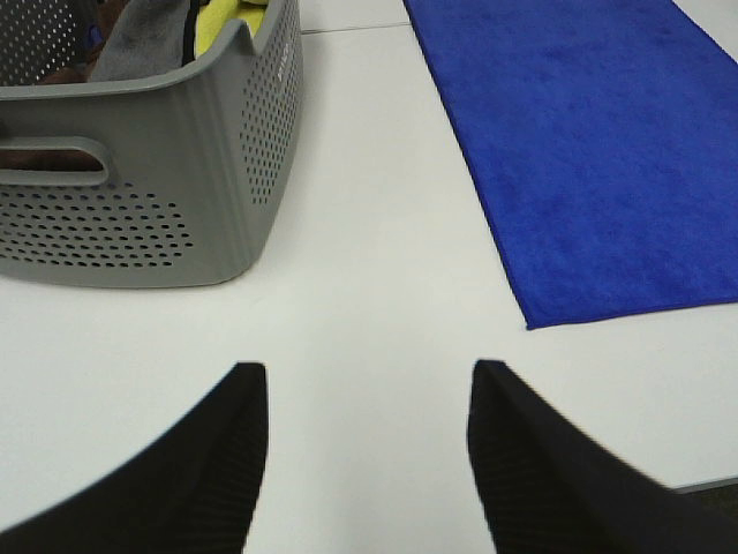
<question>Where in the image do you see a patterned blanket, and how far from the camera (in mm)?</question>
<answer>Patterned blanket not visible</answer>
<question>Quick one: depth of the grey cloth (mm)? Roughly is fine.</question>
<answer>421</answer>
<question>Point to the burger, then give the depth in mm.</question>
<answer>Not in view</answer>
